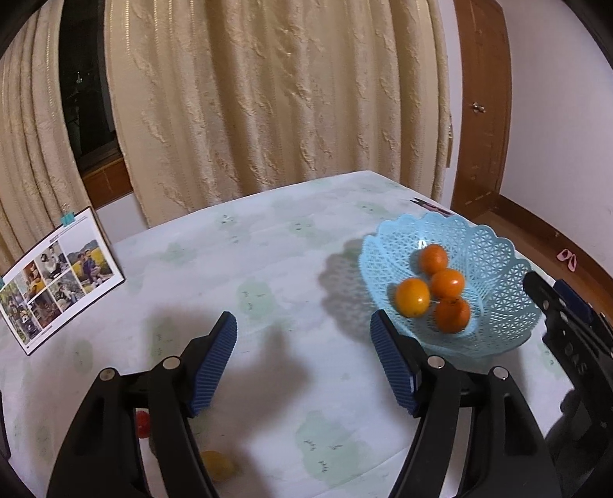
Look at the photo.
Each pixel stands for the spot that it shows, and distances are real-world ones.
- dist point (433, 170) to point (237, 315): 38.9 inches
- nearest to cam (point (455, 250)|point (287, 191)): point (455, 250)
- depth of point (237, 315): 10.2 inches
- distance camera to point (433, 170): 35.3 inches
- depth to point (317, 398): 6.9 inches
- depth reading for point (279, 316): 10.0 inches
